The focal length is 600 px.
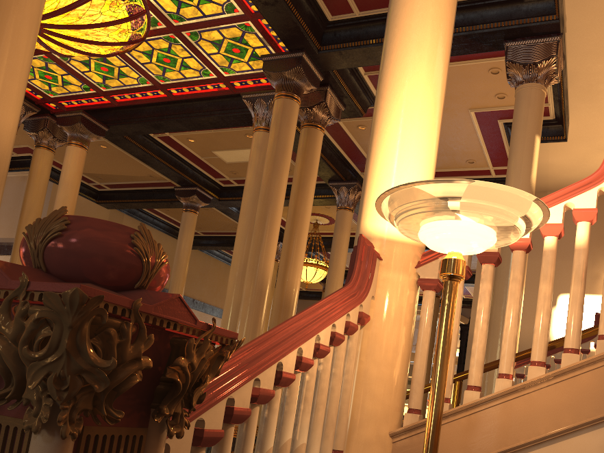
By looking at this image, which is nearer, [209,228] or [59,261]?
[59,261]

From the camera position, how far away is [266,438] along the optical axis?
1905 millimetres

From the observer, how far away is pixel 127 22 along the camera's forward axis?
852cm

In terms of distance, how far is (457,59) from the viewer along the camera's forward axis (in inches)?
338

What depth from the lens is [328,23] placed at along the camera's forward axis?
8300 mm

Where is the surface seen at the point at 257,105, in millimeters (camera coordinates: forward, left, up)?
(9673, 704, 1815)

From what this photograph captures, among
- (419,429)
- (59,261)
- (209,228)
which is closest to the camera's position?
(59,261)

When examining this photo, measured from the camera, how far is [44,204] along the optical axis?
15500 mm

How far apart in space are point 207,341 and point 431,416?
91 cm

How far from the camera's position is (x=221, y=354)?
4.29 feet

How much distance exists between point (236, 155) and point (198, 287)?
28.8ft

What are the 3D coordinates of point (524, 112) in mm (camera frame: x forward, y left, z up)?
(7265, -2618, 1330)

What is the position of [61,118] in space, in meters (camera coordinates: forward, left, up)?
(11.53, 4.33, 1.89)

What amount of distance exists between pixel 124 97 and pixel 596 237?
931 cm

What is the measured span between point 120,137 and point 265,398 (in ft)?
36.6

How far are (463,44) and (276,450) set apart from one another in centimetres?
677

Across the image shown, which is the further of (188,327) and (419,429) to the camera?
(419,429)

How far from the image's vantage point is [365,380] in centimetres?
261

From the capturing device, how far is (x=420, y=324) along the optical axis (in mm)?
2727

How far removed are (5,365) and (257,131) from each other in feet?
28.7

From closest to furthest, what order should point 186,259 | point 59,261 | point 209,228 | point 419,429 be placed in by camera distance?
point 59,261 < point 419,429 < point 186,259 < point 209,228

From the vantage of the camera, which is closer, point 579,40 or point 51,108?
point 579,40

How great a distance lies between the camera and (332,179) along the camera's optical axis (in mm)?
12553
